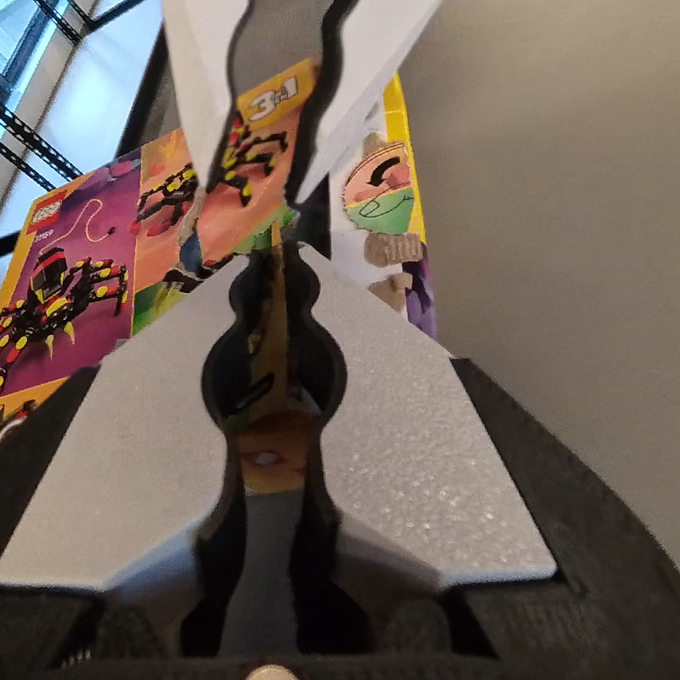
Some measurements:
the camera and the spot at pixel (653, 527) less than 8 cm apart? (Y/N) N.
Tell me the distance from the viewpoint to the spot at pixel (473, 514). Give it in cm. Around 7.5 cm.
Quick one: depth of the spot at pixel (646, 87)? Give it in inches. Around 7.5 in.
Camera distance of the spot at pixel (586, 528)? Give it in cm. Around 7.5 cm.
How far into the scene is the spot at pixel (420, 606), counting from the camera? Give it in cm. Around 6.4 cm.
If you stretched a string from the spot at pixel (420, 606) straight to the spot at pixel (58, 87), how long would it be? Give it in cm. Around 285.1 cm.
